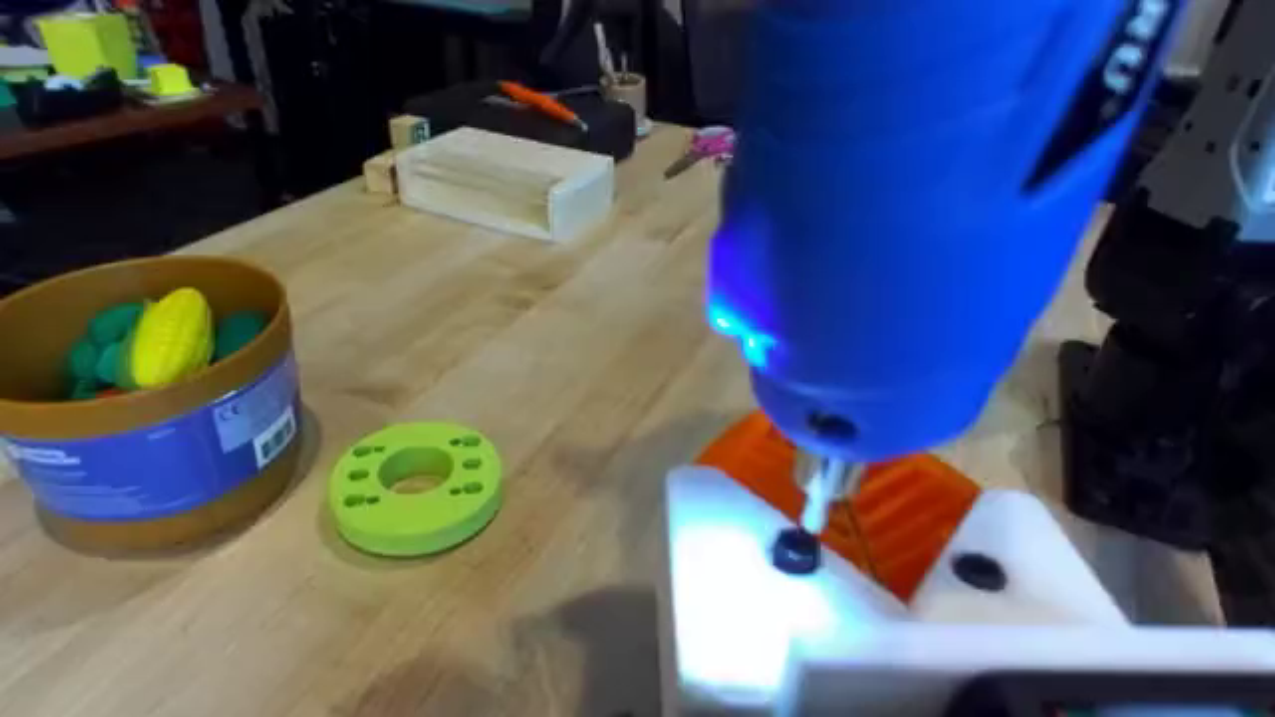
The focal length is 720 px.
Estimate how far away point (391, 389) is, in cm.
47.2
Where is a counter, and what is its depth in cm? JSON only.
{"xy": [580, 317], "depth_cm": 56.2}
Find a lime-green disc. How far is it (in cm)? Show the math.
Location: (417, 484)
Edge pixels: (329, 488), (499, 488)
Size in pixels = 499 - 329 = 170 px
Real size ~ 8.5 cm
Distance = focal length * real size / size in pixels = 720 * 8.5 / 170 = 36.0 cm
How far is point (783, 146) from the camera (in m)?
0.098
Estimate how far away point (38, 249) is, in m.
2.472
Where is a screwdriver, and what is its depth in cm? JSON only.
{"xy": [939, 200], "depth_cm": 9.4}
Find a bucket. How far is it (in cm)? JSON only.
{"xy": [144, 399], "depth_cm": 29.9}
